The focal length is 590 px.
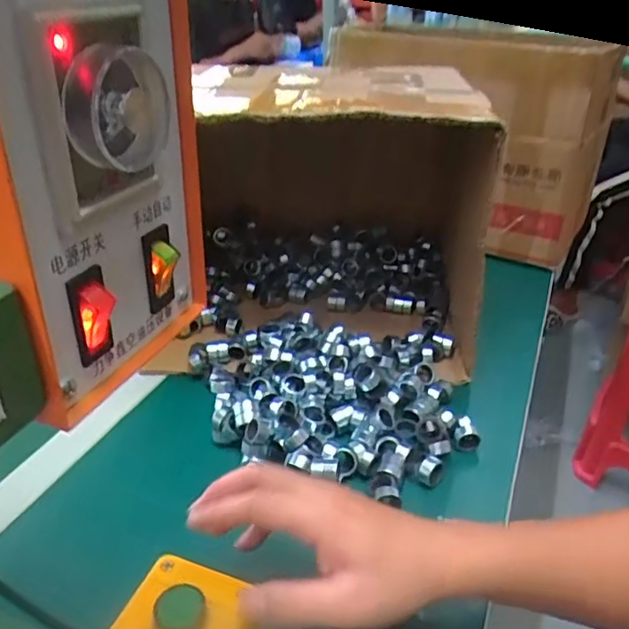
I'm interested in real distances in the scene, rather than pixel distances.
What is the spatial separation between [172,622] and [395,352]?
353 millimetres

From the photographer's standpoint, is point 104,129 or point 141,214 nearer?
point 104,129

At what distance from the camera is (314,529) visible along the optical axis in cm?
32.7

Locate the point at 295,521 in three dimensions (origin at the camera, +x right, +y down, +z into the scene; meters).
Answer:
(-0.011, 0.115, 0.329)

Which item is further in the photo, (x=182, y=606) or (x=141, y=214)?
(x=182, y=606)

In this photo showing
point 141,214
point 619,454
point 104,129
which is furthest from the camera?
point 619,454

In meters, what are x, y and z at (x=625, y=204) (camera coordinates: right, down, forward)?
(1.061, -0.377, 2.019)

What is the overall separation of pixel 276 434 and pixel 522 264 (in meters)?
0.509

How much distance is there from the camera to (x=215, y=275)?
0.737m

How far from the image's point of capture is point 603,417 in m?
1.409

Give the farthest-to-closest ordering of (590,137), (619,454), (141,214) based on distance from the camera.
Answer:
(619,454) > (590,137) > (141,214)

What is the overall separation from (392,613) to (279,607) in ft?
0.200

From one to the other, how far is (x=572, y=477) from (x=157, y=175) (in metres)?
1.645

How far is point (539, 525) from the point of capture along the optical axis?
0.378 m

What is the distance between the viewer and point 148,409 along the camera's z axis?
0.588 meters

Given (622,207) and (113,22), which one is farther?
(622,207)

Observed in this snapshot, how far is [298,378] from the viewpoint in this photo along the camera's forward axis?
0.534 metres

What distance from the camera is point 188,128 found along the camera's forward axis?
207 mm

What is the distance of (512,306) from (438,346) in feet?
0.853

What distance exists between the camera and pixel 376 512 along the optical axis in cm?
34.5

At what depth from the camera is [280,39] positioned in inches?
90.30

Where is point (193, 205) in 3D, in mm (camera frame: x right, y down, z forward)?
(-46, -41, 223)

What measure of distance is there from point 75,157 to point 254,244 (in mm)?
585
